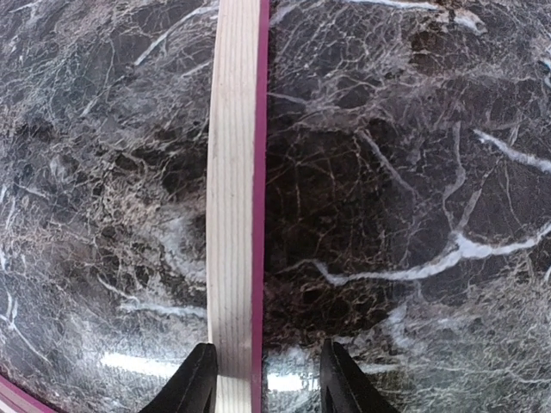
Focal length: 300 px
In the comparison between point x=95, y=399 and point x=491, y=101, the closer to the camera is point x=491, y=101.
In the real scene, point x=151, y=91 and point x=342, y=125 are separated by 3.3 in, point to point.
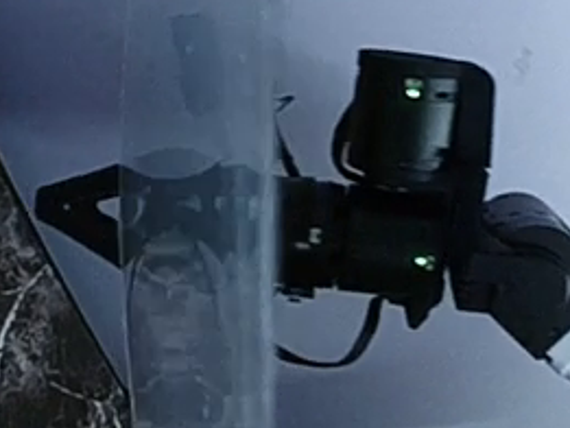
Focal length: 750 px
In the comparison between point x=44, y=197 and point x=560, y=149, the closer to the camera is point x=44, y=197.
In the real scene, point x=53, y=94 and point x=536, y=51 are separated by 15.1 in, point to point.
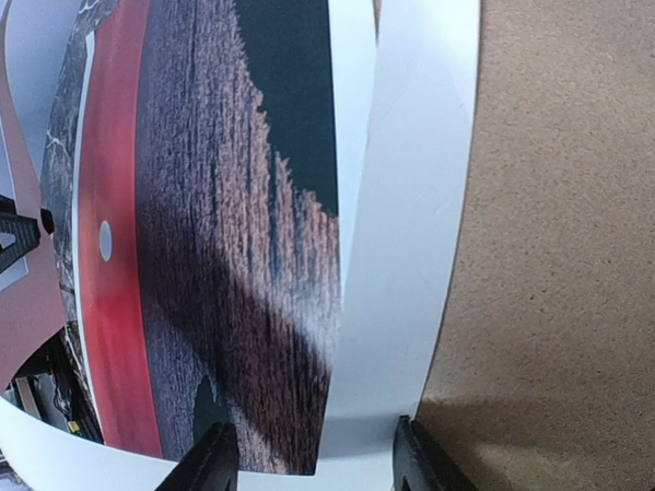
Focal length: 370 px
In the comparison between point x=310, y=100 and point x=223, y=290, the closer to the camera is point x=310, y=100.
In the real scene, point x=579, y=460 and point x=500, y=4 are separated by 4.5 in, point to point.
